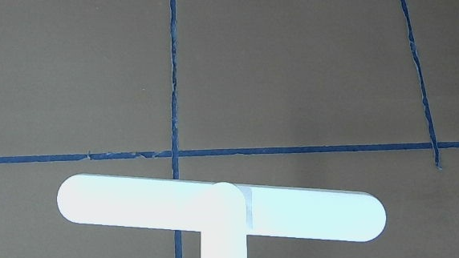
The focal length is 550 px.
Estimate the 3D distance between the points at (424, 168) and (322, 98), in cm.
18.7
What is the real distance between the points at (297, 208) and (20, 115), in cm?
53.6
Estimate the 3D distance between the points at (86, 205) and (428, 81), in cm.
64.8
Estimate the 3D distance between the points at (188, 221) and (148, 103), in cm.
41.9
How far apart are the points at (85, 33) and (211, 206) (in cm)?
53.4
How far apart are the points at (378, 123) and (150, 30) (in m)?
0.398
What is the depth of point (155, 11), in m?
0.932
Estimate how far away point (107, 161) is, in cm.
82.5
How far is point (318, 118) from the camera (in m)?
0.871
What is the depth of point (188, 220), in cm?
46.5
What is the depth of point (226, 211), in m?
0.460
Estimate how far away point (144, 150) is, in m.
0.838
